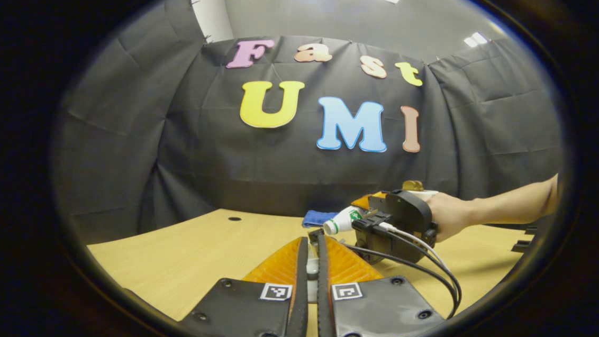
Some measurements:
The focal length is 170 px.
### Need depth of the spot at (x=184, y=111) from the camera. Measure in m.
It's roughly 0.794 m from the lens.

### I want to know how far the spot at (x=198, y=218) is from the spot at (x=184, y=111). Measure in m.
Close to 0.708 m.

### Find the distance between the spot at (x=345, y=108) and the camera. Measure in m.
Approximately 0.839 m.

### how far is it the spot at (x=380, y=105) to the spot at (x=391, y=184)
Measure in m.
I get 0.515 m.

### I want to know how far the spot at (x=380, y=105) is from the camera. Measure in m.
That's 0.837 m.

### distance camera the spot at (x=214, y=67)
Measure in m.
0.855 m, roughly.

